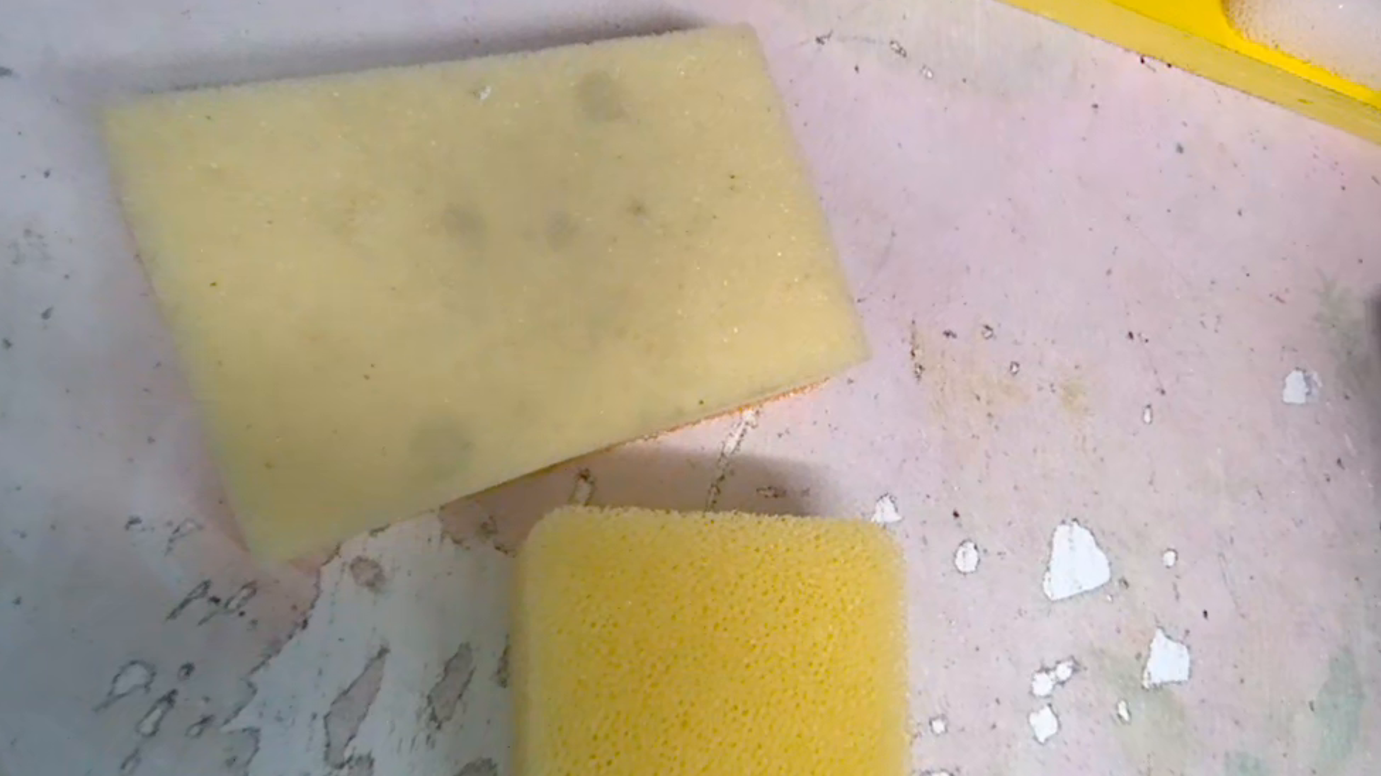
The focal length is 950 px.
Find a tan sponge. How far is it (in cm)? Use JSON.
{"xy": [476, 281], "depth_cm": 16.3}
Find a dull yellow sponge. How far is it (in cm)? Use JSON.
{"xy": [710, 765], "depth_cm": 16.1}
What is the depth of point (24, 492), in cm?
14.9
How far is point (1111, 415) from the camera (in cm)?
24.7
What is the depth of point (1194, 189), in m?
0.275
